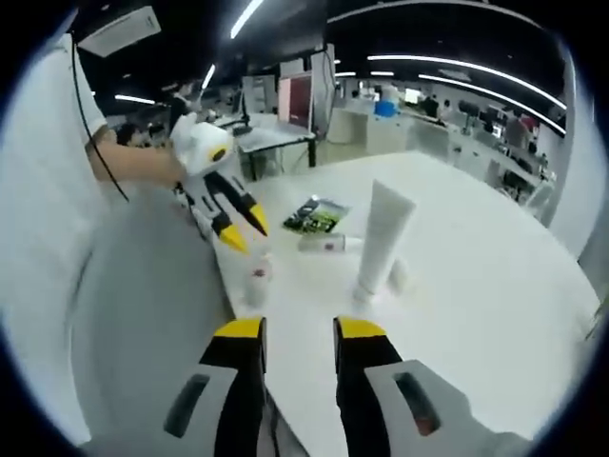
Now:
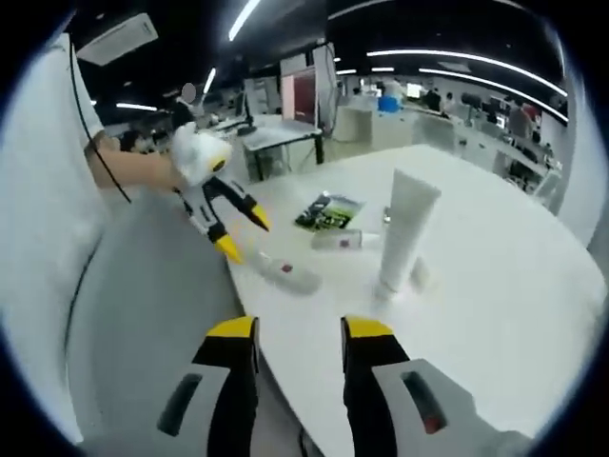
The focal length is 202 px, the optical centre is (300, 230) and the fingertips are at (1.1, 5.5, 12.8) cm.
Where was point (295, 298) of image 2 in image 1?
[280, 299]
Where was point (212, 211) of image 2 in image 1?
[215, 202]
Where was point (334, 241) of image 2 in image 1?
[319, 244]
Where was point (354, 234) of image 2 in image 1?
[338, 238]
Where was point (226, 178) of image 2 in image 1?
[226, 172]
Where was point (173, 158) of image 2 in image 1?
[173, 148]
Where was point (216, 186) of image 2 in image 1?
[215, 181]
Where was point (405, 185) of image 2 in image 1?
[382, 196]
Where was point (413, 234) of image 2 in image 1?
[390, 241]
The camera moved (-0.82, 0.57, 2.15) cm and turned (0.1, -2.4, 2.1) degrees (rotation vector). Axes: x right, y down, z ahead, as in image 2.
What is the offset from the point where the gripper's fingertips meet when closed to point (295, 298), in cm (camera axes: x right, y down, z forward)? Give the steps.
Match in image 1: (280, 299)
Lens distortion: small
Corrected for the turn = (280, 299) rotated by (-0.1, 2.4, -2.1) degrees = (291, 300)
Parallax in x = 291 - 295 = -4 px, too small to triangulate
Depth by eye ≈ 30.1 cm
Right of the camera ≈ -0.8 cm
Down from the camera ≈ 10.6 cm
From the fingertips = (right, down, depth) - fingertips = (-0.8, 10.6, 30.1) - (1.1, 5.5, 12.8) = (-1.9, 5.1, 17.3) cm
Between the fingers? no
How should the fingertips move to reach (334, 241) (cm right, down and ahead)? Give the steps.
Match in image 1: (319, 244)
Lens distortion: small
Corrected for the turn = (319, 244) rotated by (-0.1, 2.4, -2.1) degrees = (328, 244)
Parallax in x = 328 - 334 = -6 px, too small to triangulate
Depth by eye ≈ 36.6 cm
Right of the camera = (x - centre x) × depth / focal length = (334 - 300) × 36.6 / 202 = 6.2 cm
Down from the camera = (y - centre y) × depth / focal length = (241 - 230) × 36.6 / 202 = 2.0 cm
From the fingertips = (right, down, depth) - fingertips = (6.2, 2.0, 36.6) - (1.1, 5.5, 12.8) = (5.1, -3.5, 23.8) cm
Between the fingers? no
